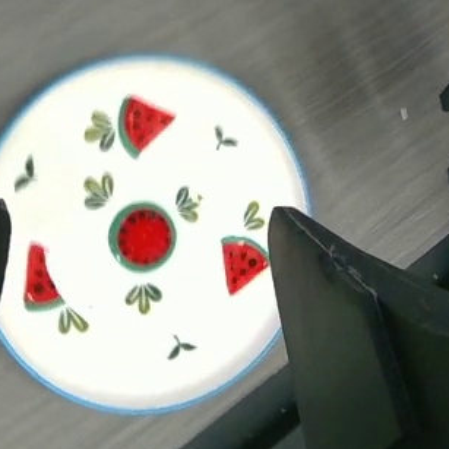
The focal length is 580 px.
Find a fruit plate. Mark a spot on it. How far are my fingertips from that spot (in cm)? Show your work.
Where the fingertips would meet: pixel (143, 214), depth ≈ 14.9 cm
Fruit plate: pixel (141, 176), depth ≈ 34.6 cm
Ahead = object depth - fingertip depth = 34.6 - 14.9 = 19.7 cm
Right of the fingertips ≈ -0.6 cm
Down from the fingertips ≈ 0.1 cm
Total distance = sqrt(ahead^2 + right^2 + down^2) = sqrt(19.7^2 + (-0.6)^2 + 0.1^2) = 19.7 cm
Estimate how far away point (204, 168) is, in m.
0.356
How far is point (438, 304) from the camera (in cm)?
8.2
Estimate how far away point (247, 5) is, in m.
0.375
